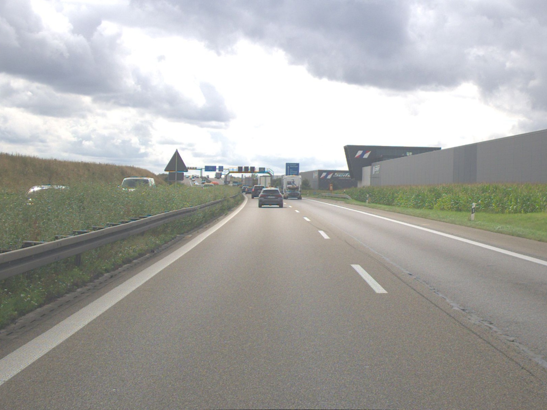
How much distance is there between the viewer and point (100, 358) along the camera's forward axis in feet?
34.0

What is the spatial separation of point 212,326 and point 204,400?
4.45 meters

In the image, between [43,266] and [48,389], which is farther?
[43,266]

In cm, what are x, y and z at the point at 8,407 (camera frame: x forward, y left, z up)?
(812, 183, -139)

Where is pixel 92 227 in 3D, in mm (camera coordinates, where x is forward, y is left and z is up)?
(20821, 3205, -394)

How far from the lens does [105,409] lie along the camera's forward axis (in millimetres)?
8014

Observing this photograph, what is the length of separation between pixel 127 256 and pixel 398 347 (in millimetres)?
11776

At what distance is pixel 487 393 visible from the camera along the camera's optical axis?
28.5ft

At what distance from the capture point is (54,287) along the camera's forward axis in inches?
609

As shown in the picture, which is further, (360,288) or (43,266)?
(360,288)

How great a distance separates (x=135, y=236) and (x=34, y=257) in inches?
380

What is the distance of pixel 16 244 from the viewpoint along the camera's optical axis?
14695 mm

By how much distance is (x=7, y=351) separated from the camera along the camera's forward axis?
10.9 metres

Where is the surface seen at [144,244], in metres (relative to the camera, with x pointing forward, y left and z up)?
(25.71, 2.84, -0.85)

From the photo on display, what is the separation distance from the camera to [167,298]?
15.9 m

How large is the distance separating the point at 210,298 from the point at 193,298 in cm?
23

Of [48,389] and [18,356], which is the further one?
[18,356]

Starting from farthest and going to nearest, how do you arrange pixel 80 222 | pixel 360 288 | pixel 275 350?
1. pixel 80 222
2. pixel 360 288
3. pixel 275 350

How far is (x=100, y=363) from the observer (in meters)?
10.1

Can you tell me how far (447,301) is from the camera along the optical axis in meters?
15.7

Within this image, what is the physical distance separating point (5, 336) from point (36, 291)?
3147mm

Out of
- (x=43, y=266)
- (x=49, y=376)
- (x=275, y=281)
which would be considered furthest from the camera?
(x=275, y=281)

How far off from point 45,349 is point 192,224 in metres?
26.0
